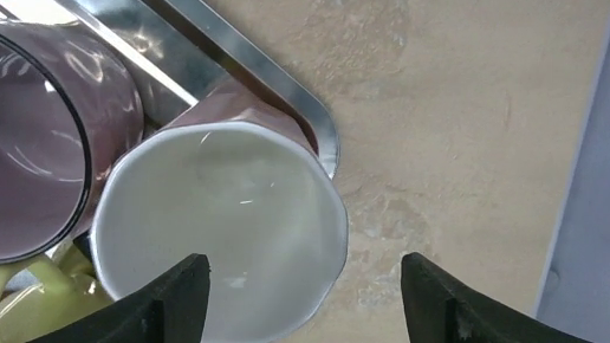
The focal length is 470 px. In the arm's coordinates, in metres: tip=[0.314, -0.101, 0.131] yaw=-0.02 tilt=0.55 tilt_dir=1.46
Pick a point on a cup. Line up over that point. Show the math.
Cup: at (33, 110)
Where the gripper would land: (301, 235)
Gap right in the image ~ -0.132 m
Gap up in the image ~ 0.036 m
Image right, in the arm's axes = (cos(yaw), sin(yaw)) = (cos(-0.02), sin(-0.02)) = (1.000, -0.020)
Image up, in the arm's axes = (-sin(yaw), cos(yaw)) = (0.020, 1.000)
Move = gap right * image right + gap up * image up = -0.132 * (1.000, -0.020) + 0.036 * (0.020, 1.000) = (-0.131, 0.039) m
Goal = tip + move = (0.314, -0.101) + (-0.131, 0.039) = (0.183, -0.062) m
Distance to move = sqrt((-0.131)**2 + 0.039**2) = 0.137 m
Lined up to begin with (within 0.02 m)? 0.137 >= 0.02, so no
